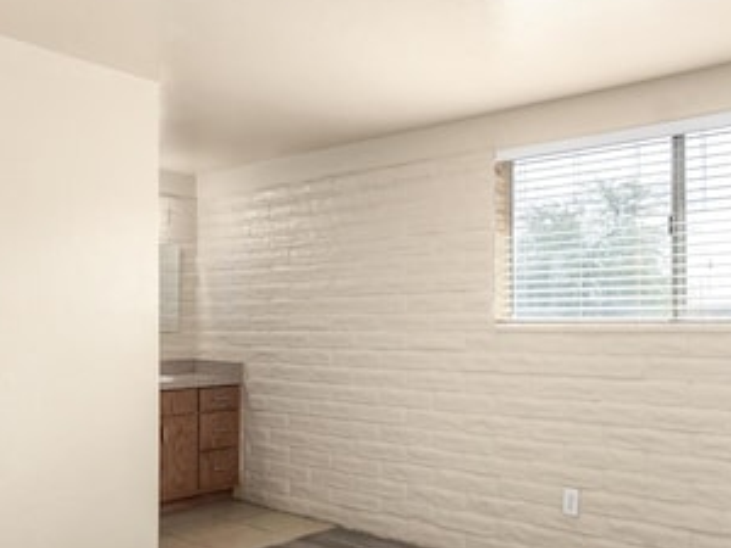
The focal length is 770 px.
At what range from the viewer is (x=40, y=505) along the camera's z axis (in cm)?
337

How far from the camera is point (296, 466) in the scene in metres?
5.16

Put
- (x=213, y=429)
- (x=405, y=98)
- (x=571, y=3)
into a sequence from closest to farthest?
(x=571, y=3)
(x=405, y=98)
(x=213, y=429)

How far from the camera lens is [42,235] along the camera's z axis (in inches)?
136

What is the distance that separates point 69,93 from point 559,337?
250 centimetres

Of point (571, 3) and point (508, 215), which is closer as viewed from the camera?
point (571, 3)

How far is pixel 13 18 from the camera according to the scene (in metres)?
3.15

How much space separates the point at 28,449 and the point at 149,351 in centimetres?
69

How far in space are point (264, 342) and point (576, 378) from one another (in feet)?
8.14

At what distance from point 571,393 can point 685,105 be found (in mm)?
1448

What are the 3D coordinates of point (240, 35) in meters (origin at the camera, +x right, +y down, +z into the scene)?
(-0.48, -0.94, 3.23)

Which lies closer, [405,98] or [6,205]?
[6,205]

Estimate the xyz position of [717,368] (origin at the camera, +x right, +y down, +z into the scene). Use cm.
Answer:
(154, 42, 321)

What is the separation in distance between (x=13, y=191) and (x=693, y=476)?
10.3 feet

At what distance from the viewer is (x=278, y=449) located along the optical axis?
5.29 m

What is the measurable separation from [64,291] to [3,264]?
0.27 m

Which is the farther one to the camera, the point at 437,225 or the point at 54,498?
the point at 437,225

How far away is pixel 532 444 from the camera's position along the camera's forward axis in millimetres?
3863

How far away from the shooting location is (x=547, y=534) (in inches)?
148

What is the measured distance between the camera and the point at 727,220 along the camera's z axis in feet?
10.7

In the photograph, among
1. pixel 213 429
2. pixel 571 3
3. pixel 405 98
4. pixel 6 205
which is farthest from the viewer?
pixel 213 429

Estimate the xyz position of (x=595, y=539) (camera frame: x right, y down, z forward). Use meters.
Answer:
(1.11, 1.28, 3.55)

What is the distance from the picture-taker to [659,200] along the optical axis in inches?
138
